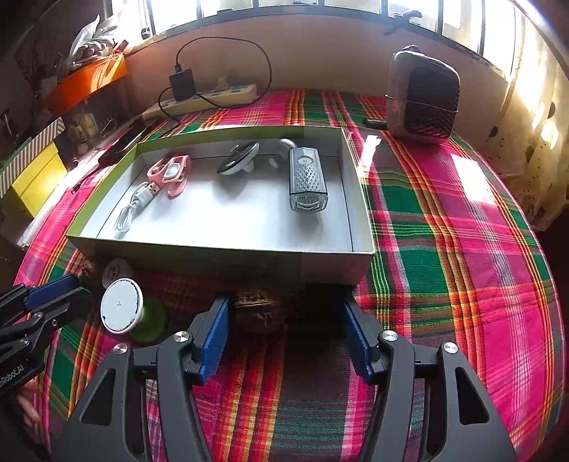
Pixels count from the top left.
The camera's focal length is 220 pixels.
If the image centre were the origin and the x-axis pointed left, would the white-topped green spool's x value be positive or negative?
Positive.
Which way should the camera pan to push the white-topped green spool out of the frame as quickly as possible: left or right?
Right.
